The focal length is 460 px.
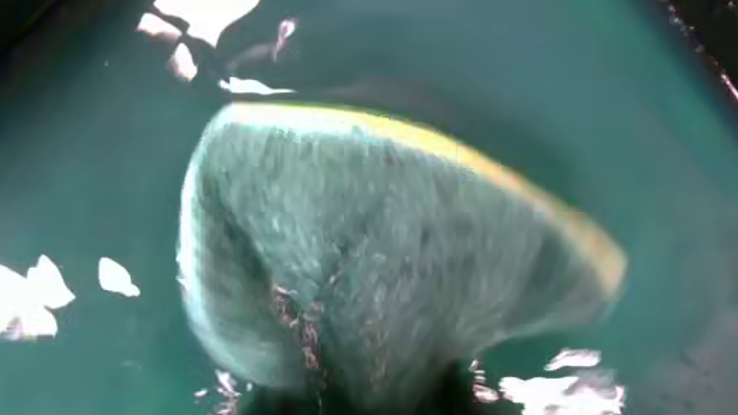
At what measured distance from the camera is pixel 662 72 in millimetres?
93

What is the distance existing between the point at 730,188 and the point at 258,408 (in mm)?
107

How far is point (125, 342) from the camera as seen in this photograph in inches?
3.60

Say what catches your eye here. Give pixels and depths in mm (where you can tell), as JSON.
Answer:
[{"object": "green water", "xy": [507, 55]}, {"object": "sponge", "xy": [366, 251], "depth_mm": 83}]

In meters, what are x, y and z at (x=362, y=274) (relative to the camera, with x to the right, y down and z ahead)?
(-0.001, 0.012, 0.083)

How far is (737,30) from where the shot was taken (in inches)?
3.26

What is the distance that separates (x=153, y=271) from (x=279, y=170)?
3.2cm

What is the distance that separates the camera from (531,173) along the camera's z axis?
0.313 feet

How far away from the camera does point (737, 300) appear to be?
10.5 centimetres

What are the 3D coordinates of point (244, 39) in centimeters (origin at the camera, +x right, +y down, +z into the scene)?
(-2.4, -3.2, 8.5)

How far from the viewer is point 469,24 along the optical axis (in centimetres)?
8.9

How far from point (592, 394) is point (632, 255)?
3.2 centimetres

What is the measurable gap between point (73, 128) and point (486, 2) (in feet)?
0.272

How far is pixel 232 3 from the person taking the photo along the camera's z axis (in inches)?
3.31

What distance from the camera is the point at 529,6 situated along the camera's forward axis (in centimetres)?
9.0
